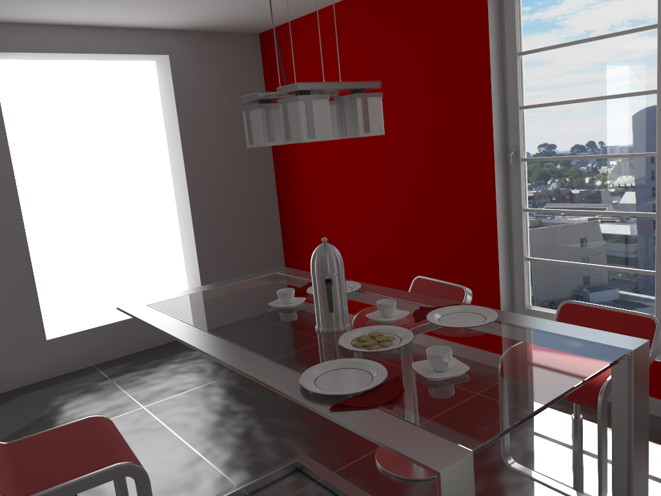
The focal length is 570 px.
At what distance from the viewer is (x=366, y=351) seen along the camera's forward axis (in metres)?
1.53

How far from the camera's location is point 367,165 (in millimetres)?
4422

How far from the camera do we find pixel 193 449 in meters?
3.12

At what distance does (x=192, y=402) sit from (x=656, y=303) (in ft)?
9.18

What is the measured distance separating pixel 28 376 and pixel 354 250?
8.77 feet

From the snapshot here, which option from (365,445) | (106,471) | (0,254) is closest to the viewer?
(106,471)

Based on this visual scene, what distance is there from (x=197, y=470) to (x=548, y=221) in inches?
95.5

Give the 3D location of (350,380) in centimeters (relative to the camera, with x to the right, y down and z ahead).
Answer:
(5, 32, 138)

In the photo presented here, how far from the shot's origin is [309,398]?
131 cm

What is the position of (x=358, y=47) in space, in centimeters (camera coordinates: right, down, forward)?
(21, -149, 426)

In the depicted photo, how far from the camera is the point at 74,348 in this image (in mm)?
4476

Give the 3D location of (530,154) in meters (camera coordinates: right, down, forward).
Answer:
(1.20, -0.57, 3.45)

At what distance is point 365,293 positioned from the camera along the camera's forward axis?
7.05 ft

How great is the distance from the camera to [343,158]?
183 inches

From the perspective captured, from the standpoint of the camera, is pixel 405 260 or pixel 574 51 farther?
pixel 405 260

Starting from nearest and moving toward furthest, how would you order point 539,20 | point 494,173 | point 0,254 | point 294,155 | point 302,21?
point 539,20
point 494,173
point 0,254
point 302,21
point 294,155

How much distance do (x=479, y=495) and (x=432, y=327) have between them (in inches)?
47.3

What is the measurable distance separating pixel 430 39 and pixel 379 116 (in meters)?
2.31

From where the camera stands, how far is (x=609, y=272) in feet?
10.5

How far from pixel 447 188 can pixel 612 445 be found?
2.53m

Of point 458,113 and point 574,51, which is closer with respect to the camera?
point 574,51

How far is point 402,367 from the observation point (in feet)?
4.69

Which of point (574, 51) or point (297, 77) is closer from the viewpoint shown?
point (574, 51)
